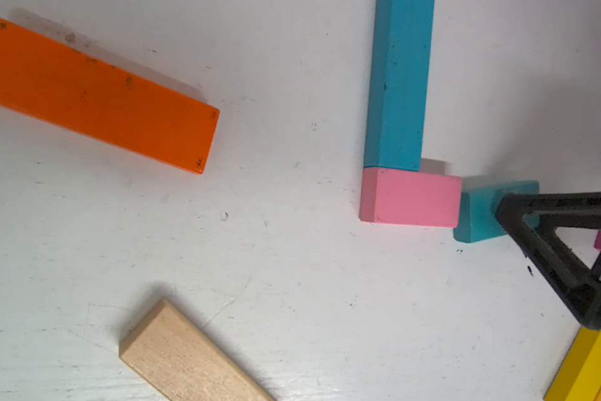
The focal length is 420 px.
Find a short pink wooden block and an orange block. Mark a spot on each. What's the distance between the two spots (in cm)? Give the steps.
Short pink wooden block: at (407, 197), depth ≈ 23.4 cm
Orange block: at (38, 79), depth ≈ 16.5 cm
Offset across the image ≈ 16.7 cm
Depth offset = 23.4 − 16.5 = 6.9 cm
Total distance = √(offset across the image² + depth offset²) = √(16.7² + 6.9²) = 18.1 cm
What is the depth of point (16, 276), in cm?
17.9
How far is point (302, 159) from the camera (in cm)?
22.5
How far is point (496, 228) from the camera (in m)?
0.263
